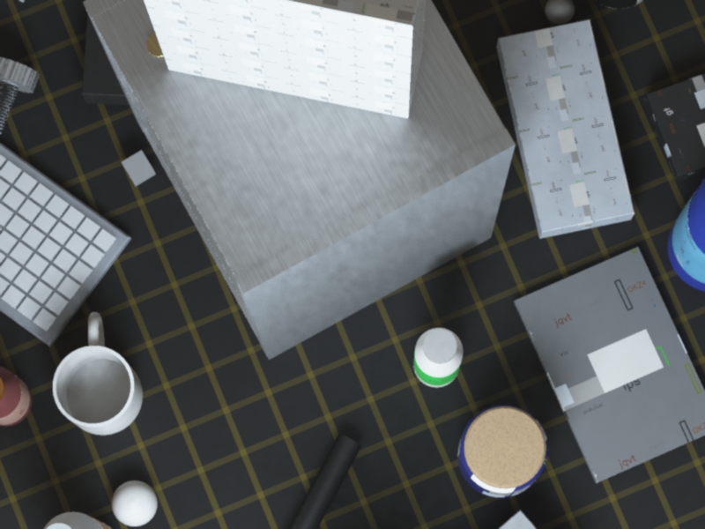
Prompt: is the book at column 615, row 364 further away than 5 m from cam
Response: No

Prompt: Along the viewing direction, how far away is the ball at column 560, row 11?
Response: 2.36 m

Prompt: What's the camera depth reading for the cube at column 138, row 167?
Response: 2.34 m

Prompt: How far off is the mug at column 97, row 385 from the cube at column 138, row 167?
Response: 0.21 m

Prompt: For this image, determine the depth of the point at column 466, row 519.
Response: 2.31 m

